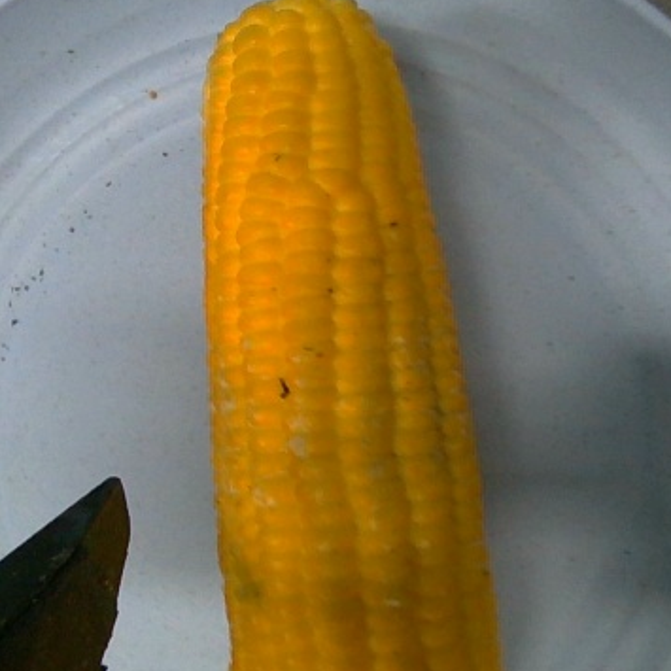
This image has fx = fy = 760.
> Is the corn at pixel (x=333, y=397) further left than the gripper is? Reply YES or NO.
YES
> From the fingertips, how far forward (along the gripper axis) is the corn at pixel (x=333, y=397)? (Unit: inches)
0.9
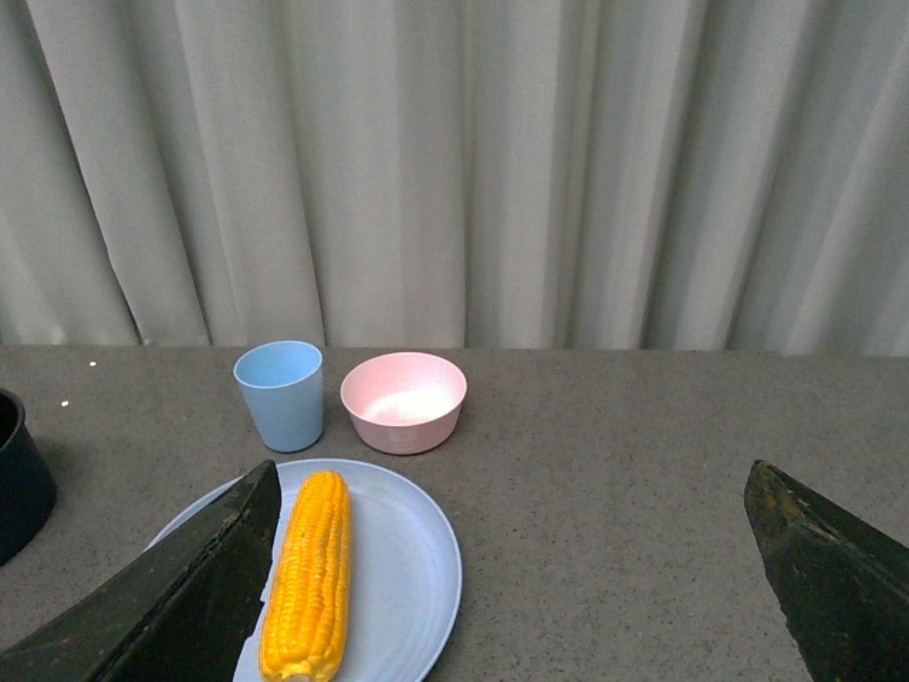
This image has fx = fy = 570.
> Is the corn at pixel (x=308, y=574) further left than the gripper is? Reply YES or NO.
YES
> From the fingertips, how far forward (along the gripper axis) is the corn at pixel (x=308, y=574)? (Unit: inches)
6.2
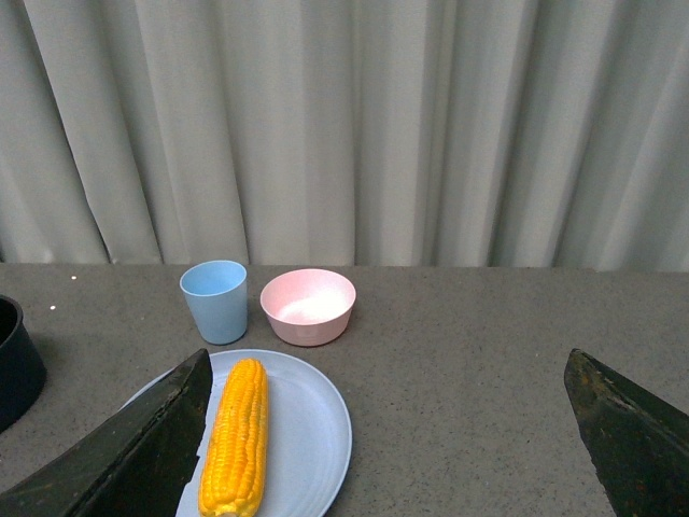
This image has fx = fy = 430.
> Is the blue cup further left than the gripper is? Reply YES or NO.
YES
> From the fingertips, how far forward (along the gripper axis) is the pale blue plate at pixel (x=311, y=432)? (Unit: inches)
7.7
